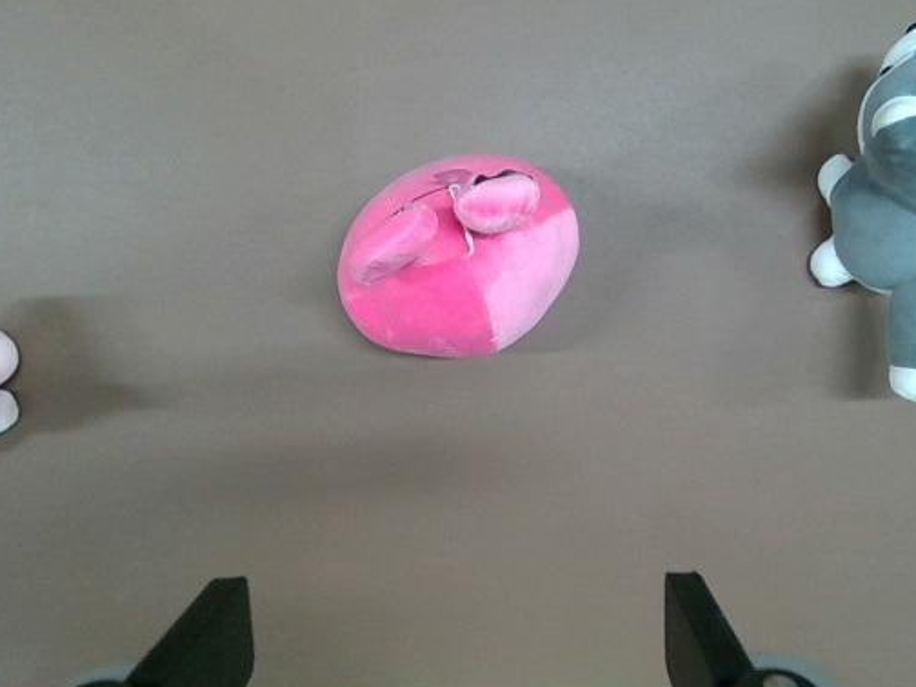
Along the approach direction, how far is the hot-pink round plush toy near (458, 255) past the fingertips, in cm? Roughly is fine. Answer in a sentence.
The remaining forward travel before the fingers are even with the hot-pink round plush toy near (458, 255) is 31 cm.
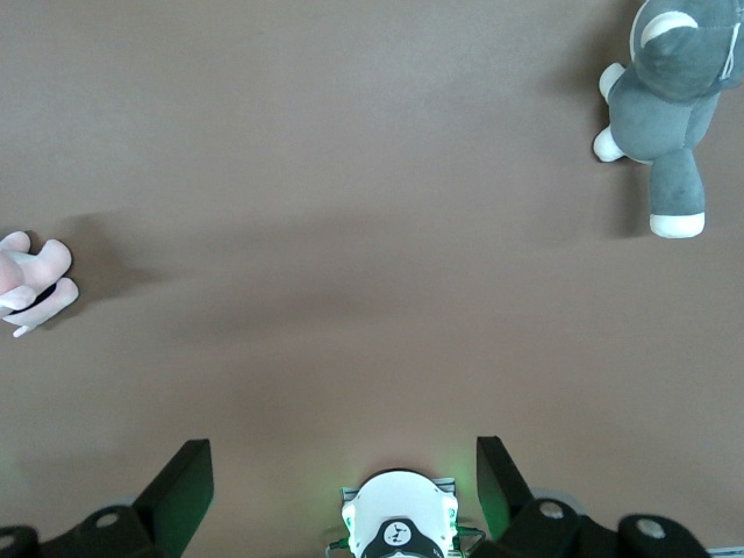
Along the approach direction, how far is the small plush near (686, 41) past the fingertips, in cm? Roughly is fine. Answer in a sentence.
The remaining forward travel before the fingers are even with the small plush near (686, 41) is 25 cm.
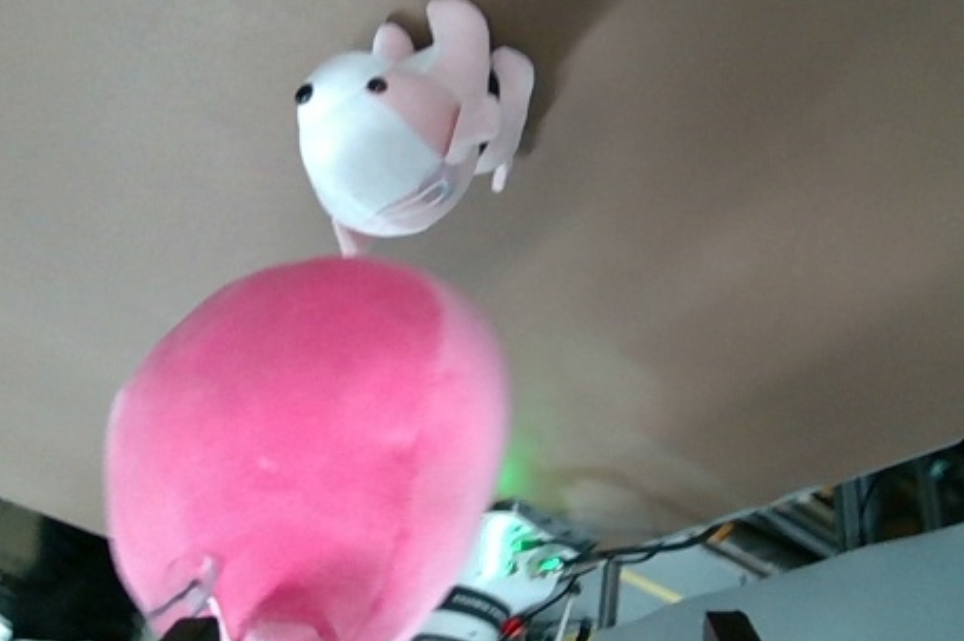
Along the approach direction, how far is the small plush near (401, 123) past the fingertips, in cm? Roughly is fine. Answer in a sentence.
The remaining forward travel before the fingers are even with the small plush near (401, 123) is 32 cm.
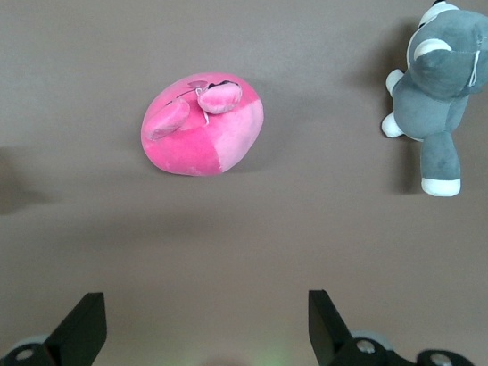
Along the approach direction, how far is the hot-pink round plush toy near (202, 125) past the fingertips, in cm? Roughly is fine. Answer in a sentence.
The remaining forward travel before the fingers are even with the hot-pink round plush toy near (202, 125) is 29 cm.
